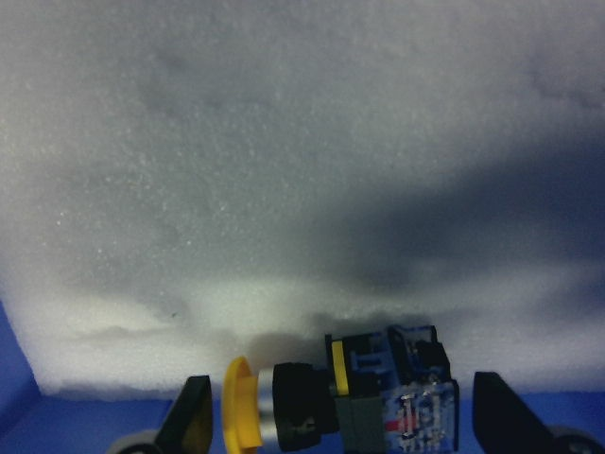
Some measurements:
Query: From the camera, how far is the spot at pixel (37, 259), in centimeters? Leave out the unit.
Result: 15.8
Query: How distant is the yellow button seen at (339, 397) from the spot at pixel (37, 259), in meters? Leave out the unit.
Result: 0.118
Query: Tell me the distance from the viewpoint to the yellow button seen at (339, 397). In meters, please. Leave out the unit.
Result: 0.142
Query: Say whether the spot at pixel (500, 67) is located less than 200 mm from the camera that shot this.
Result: yep
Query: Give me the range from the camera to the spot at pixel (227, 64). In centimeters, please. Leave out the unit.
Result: 12.5
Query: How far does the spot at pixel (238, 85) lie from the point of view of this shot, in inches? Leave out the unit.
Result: 5.0
